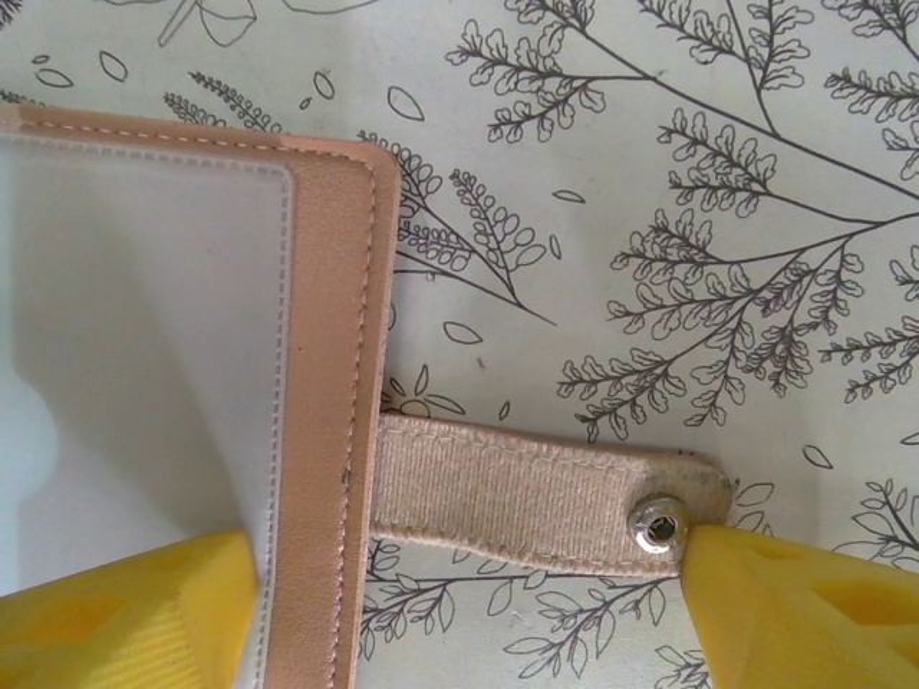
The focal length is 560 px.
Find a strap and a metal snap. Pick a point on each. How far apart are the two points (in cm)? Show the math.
Strap: pixel (532, 495), depth ≈ 9.4 cm
Metal snap: pixel (658, 526), depth ≈ 9.3 cm
Gap across the image ≈ 2.1 cm
Depth gap = 9.4 - 9.3 = 0.1 cm
Straight-line distance = sqrt(gap across the image^2 + depth gap^2) = sqrt(2.1^2 + 0.1^2) = 2.1 cm
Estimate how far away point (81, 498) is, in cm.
9.7
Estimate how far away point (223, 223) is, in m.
0.091
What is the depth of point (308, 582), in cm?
9.6
